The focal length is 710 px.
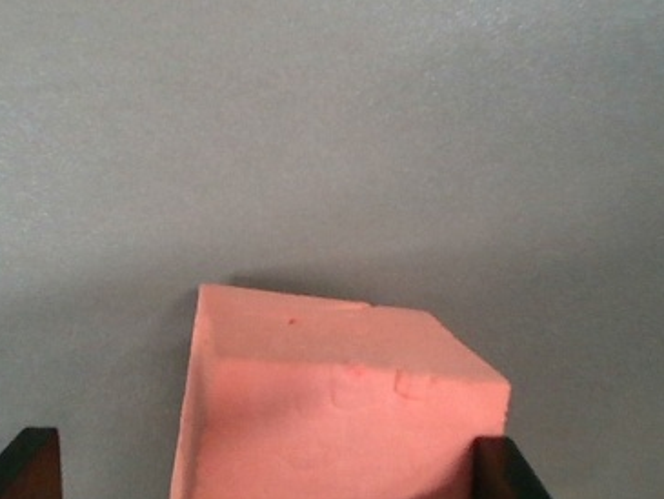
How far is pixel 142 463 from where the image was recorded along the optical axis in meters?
0.20

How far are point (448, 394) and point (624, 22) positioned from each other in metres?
0.11

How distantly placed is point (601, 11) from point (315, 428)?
0.13m

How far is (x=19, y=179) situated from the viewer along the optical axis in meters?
0.18

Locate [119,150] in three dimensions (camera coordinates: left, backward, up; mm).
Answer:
(56, -184, 26)

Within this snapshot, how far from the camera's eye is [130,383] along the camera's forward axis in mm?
194

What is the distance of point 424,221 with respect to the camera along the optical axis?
7.48 inches

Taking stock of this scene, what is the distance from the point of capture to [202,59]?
0.18m

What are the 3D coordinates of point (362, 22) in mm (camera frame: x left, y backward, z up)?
(-8, -182, 59)

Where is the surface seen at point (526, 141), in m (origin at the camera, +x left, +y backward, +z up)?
(-0.052, -0.188, 0.029)

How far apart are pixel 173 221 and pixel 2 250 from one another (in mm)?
47

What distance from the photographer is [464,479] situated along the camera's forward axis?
14.9 cm

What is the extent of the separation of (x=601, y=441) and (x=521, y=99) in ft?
0.32

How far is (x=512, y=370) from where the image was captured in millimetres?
197

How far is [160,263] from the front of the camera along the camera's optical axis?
0.19 metres

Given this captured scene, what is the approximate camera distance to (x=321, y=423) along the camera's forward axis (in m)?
0.14

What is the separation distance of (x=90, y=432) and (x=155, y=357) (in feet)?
0.09

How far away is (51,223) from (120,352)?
4.0 cm
